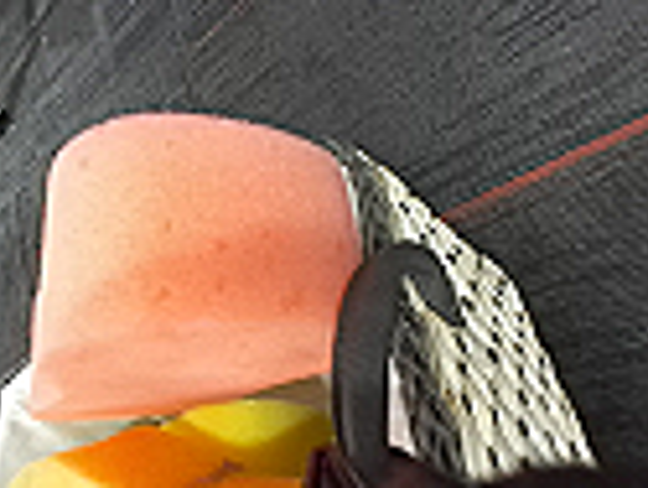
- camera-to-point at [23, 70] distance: 768 millimeters
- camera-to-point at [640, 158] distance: 305 millimeters
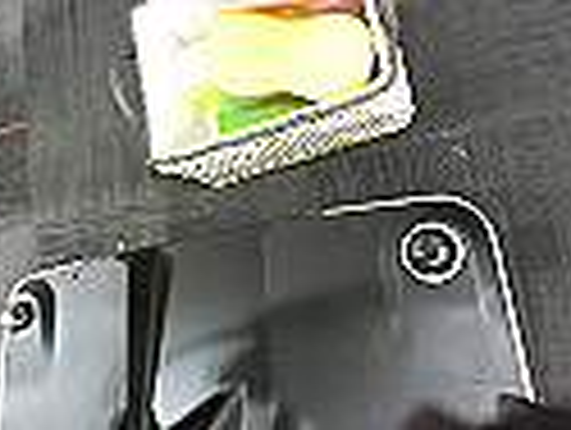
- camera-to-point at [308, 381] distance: 382 millimeters
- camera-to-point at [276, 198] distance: 722 millimeters
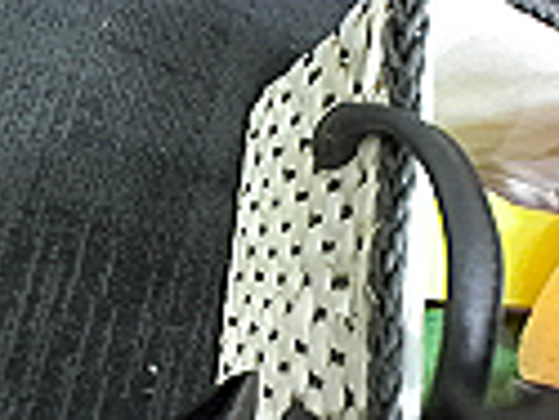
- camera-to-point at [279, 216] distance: 224 millimeters
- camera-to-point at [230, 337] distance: 259 millimeters
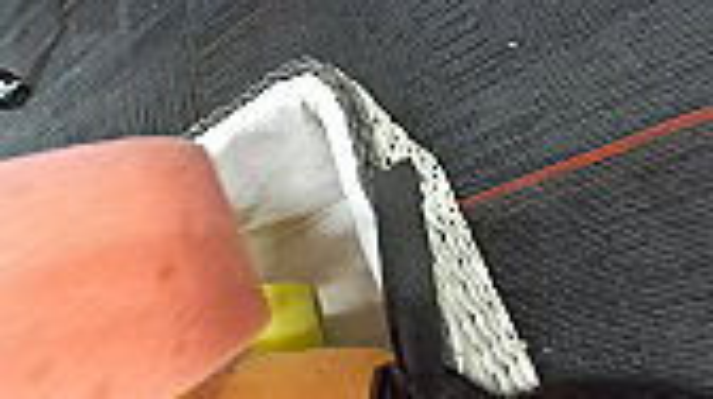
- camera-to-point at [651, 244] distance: 240 millimeters
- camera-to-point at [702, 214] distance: 230 millimeters
